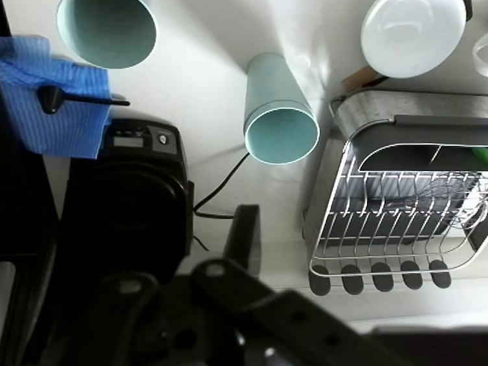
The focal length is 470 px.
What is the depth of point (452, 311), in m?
0.908
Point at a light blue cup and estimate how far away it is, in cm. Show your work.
Position in the image: (279, 121)
Endpoints: (245, 108), (310, 108)
Span in pixels = 310 − 245 = 65 px
True span ≈ 7.5 cm
Depth = focal length × true span / span in pixels = 470 × 7.5 / 65 = 54.2 cm
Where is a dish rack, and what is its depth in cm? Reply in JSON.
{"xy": [409, 204], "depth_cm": 78.0}
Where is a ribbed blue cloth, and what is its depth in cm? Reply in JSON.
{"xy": [64, 134], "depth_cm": 63.7}
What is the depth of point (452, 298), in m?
0.928
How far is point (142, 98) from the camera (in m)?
0.644
